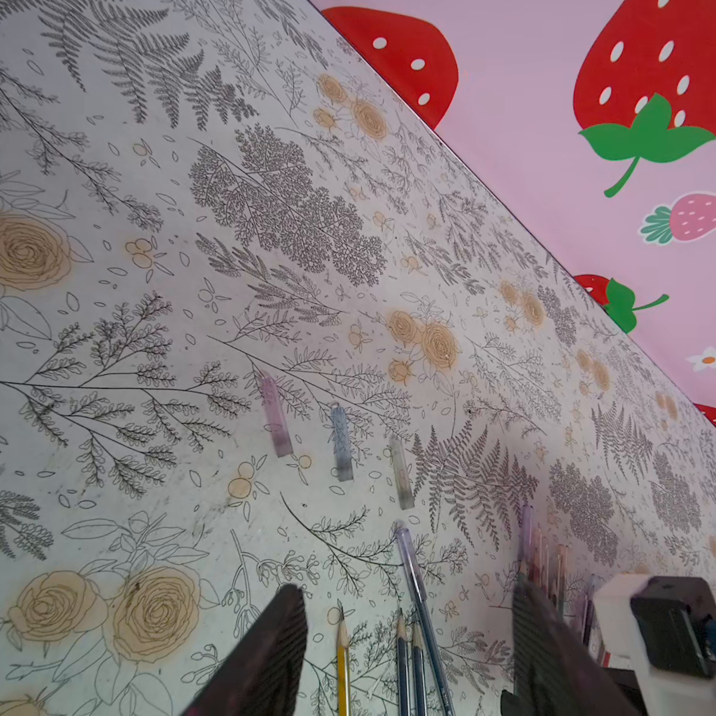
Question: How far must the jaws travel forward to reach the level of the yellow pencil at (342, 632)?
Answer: 8.5 centimeters ahead.

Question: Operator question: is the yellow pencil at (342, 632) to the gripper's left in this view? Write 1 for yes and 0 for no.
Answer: 1

